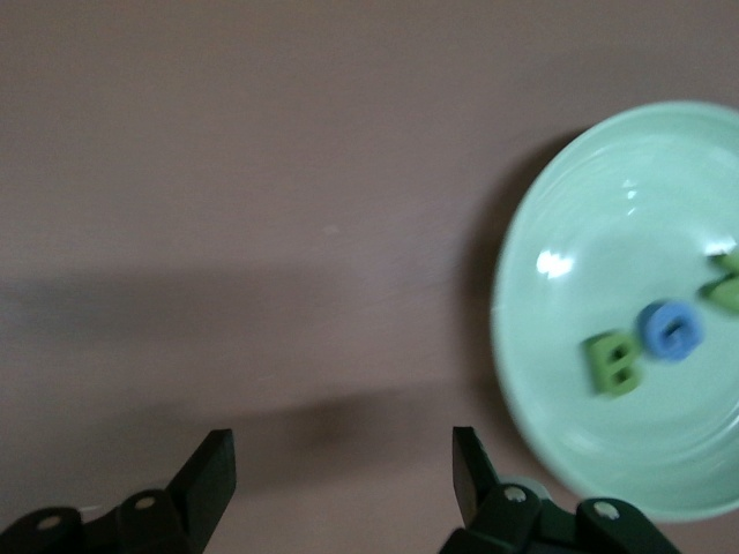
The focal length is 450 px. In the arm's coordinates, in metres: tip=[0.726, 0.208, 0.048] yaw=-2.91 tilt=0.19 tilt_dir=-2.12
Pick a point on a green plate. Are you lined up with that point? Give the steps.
Green plate: at (617, 230)
Spot straight below the gripper: (335, 406)
Gap right in the picture ≈ 0.145 m
Gap up in the picture ≈ 0.084 m
Picture right, in the arm's axes = (cos(yaw), sin(yaw)) = (cos(-2.91), sin(-2.91)) = (-0.973, -0.230)
Picture up, in the arm's axes = (-sin(yaw), cos(yaw)) = (0.230, -0.973)
Move = gap right × picture right + gap up × picture up = 0.145 × (-0.973, -0.230) + 0.084 × (0.230, -0.973) = (-0.122, -0.115) m
New position = tip + move = (0.726, 0.208) + (-0.122, -0.115) = (0.604, 0.093) m
Length of the move = √((-0.122)² + (-0.115)²) = 0.168 m
Lined up (within 0.02 m)? 0.168 ≥ 0.02, so no
